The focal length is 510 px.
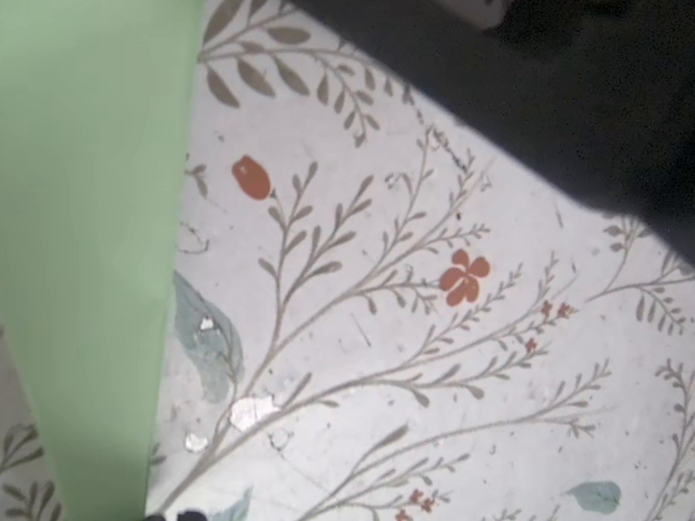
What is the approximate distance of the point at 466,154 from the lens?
133 mm

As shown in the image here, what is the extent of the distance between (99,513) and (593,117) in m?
0.101

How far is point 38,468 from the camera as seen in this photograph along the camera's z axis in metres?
0.086

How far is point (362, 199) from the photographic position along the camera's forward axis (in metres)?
0.118

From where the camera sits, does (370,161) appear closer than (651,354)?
Yes

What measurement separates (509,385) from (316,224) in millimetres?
77

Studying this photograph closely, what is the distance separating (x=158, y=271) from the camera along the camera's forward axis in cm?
9.2

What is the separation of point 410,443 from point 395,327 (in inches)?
1.22

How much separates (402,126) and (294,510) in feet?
0.286

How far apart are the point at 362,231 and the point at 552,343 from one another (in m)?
0.072

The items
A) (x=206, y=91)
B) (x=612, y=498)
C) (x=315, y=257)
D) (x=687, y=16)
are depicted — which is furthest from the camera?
(x=612, y=498)

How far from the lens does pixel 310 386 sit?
12.0cm

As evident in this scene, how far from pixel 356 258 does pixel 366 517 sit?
65 millimetres

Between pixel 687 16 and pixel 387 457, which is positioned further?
pixel 387 457

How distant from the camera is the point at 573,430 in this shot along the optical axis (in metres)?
0.178

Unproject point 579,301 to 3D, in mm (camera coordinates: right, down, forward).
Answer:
(59, 10, 167)

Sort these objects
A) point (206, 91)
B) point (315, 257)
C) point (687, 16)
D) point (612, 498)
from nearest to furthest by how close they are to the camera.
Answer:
point (687, 16)
point (206, 91)
point (315, 257)
point (612, 498)

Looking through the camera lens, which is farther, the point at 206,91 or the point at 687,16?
the point at 206,91

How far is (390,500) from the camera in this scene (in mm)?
142

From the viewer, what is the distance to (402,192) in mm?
124

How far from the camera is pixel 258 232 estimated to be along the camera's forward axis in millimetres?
104

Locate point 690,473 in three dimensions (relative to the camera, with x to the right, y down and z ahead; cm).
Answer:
(10.9, 6.7, 21.9)

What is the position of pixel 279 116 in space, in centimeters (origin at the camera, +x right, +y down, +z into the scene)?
(-1.4, -2.7, 10.2)
